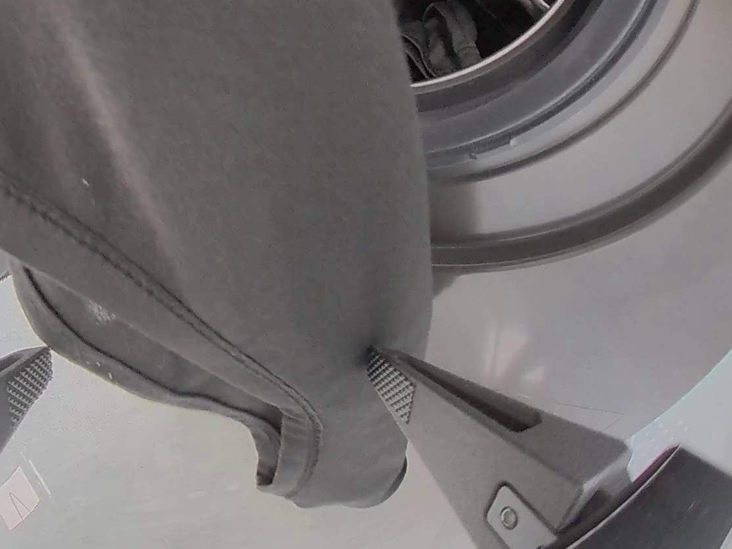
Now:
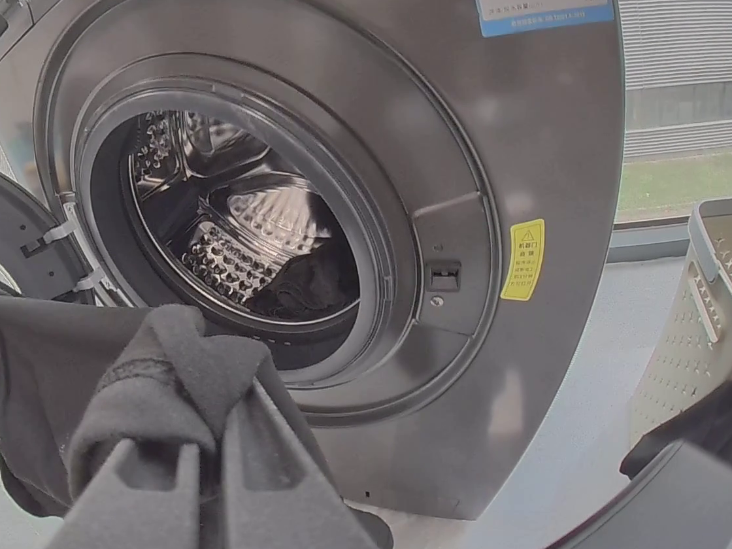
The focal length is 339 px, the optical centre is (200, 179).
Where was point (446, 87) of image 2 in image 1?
out of view
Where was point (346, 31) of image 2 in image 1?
out of view
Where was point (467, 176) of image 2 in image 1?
out of view
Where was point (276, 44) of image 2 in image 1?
out of view
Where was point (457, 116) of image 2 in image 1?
out of view
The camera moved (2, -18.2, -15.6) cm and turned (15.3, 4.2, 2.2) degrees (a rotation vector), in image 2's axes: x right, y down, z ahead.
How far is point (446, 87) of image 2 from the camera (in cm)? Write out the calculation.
Same point in image 1: out of view, so can't triangulate
Depth by eye ≈ 13.0 cm
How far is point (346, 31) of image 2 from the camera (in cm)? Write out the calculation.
Same point in image 1: out of view, so can't triangulate
Depth by eye ≈ 14.7 cm
